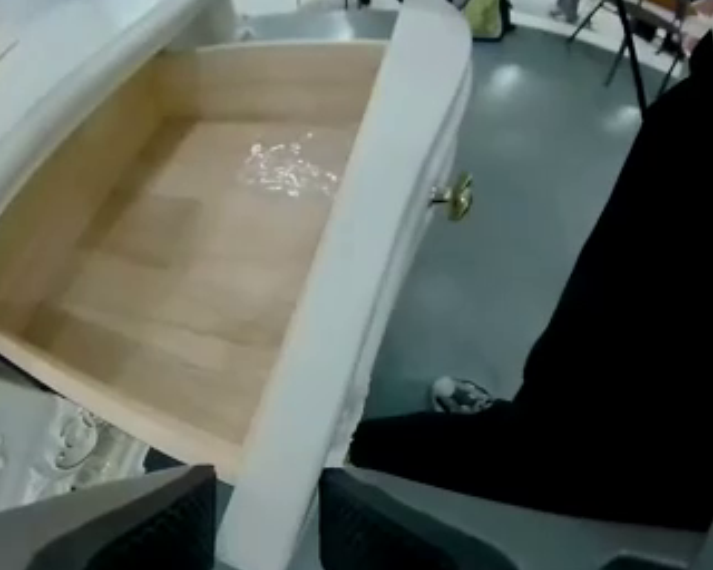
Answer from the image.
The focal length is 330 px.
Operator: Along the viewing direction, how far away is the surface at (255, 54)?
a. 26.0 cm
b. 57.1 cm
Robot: a.
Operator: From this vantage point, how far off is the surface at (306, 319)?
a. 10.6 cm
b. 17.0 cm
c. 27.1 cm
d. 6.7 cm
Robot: a.
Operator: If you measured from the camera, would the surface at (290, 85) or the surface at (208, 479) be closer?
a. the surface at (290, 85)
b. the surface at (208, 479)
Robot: b.
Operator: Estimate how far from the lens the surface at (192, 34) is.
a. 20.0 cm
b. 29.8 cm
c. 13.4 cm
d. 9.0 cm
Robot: b.
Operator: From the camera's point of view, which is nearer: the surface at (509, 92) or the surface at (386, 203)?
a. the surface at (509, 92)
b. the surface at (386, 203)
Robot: b.
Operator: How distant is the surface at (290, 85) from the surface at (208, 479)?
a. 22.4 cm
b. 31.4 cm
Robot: b.
